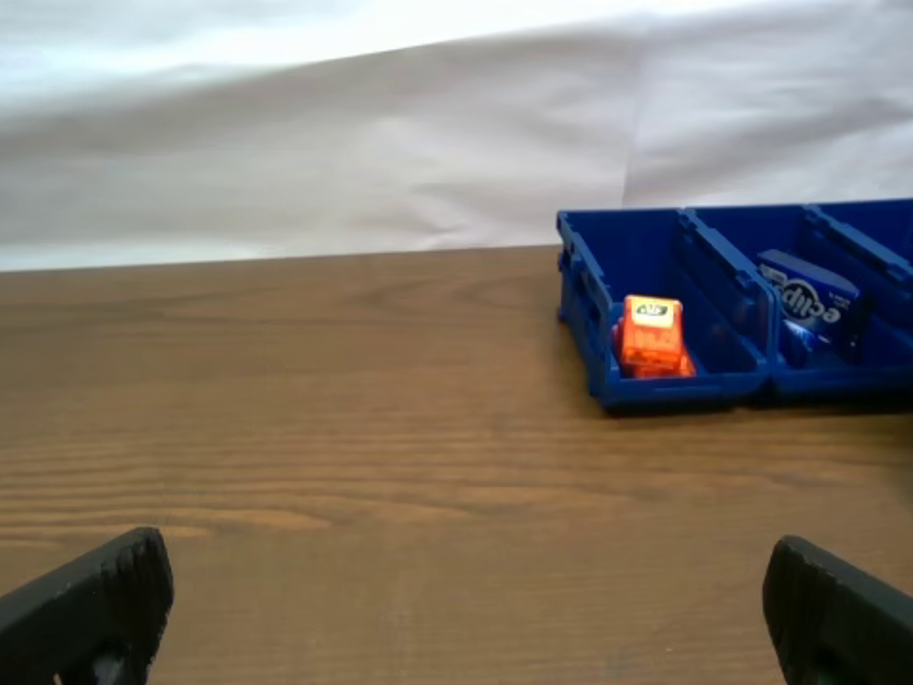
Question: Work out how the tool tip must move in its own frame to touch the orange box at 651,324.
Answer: 10.6 cm right, 9.0 cm down and 29.3 cm forward

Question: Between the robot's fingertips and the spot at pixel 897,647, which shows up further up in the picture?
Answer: The robot's fingertips

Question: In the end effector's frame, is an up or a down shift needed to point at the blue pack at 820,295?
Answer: Down

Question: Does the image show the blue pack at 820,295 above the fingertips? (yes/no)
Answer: Yes

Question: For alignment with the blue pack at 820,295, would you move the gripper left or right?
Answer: Right

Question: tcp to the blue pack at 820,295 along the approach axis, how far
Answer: 33.3 cm

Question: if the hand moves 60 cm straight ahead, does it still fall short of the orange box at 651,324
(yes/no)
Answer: No

